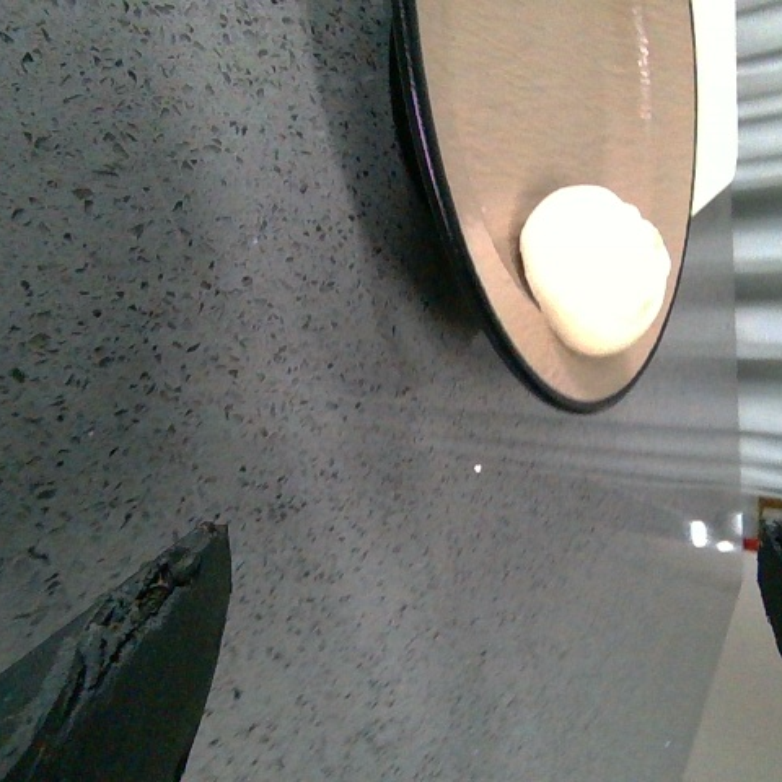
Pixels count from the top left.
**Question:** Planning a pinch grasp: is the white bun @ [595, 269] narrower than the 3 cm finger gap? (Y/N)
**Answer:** N

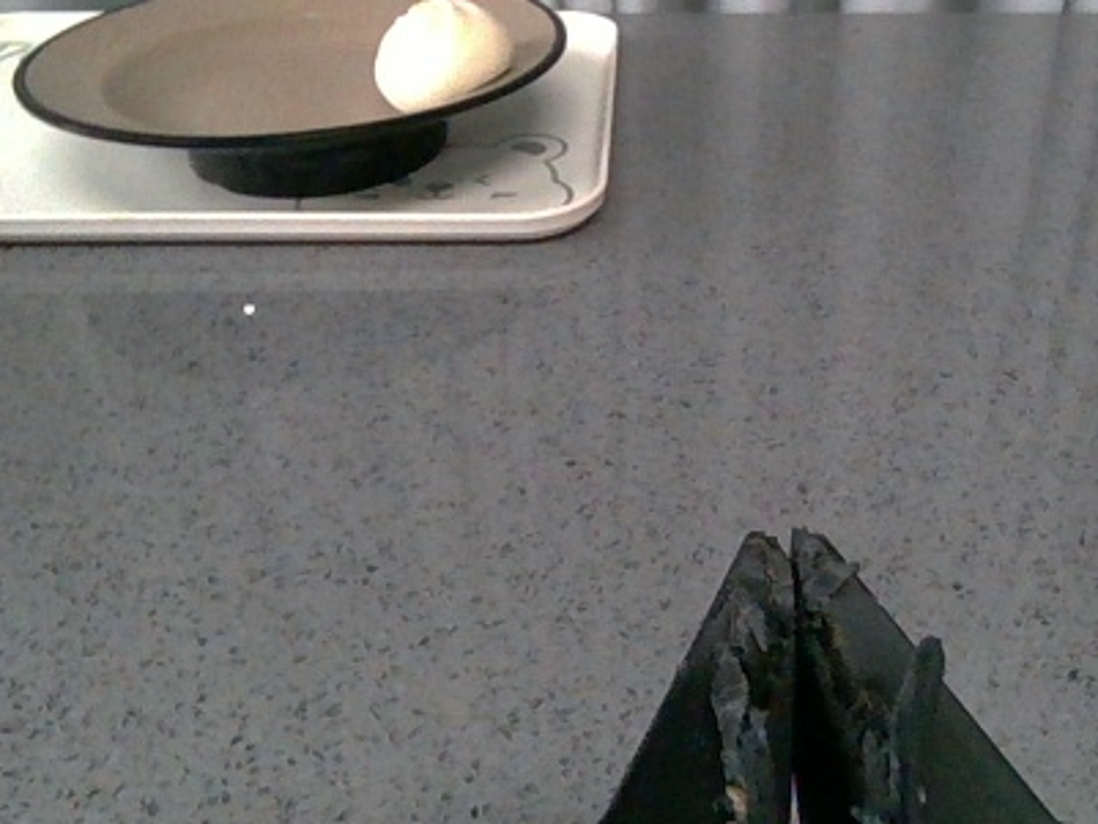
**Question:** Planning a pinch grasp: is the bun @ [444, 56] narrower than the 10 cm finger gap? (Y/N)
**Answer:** Y

